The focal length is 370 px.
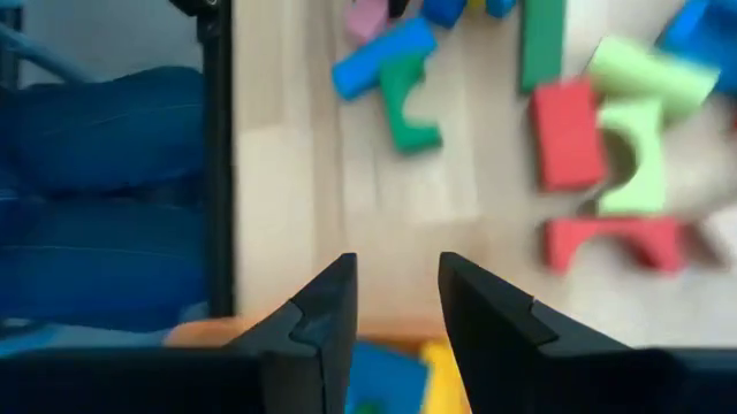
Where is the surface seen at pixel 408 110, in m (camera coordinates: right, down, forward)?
(0.029, -0.068, 0.267)

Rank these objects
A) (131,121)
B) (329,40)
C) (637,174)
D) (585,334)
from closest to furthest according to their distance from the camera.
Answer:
(585,334) < (637,174) < (329,40) < (131,121)

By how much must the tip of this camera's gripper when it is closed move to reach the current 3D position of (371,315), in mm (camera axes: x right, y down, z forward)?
(-8, 58, 150)

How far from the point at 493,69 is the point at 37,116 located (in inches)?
31.21

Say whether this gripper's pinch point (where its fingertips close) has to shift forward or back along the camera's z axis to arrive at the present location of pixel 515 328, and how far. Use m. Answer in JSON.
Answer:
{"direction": "back", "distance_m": 0.043}

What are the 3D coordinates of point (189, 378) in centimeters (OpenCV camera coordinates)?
(-1.7, 1.6, 3.5)

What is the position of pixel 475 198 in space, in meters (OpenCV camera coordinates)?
(0.072, -0.005, 0.248)

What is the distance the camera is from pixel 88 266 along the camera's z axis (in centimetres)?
63.8

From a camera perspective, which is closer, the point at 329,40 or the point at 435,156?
the point at 435,156

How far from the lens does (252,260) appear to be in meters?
0.290

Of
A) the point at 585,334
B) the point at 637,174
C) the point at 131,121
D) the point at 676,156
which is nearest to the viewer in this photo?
the point at 585,334

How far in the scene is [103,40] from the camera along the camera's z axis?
1.445 meters

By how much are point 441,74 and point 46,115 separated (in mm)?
746

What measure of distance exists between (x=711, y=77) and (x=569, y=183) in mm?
88

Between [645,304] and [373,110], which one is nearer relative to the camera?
[645,304]

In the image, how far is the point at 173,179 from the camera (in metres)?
0.713

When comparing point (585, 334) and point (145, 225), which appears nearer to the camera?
point (585, 334)

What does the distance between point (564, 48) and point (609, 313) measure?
0.553 ft

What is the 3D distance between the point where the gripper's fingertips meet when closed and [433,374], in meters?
0.151

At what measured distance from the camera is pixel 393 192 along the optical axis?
10.39 inches

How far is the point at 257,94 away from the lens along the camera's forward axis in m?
0.304

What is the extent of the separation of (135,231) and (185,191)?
113mm

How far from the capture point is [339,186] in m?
0.276

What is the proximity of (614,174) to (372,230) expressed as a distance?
0.511 feet

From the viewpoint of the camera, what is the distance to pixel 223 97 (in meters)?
0.310

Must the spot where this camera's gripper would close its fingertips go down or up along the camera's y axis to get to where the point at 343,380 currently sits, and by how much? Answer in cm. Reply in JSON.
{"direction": "down", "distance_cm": 1.9}

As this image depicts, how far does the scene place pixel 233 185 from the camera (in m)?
0.305
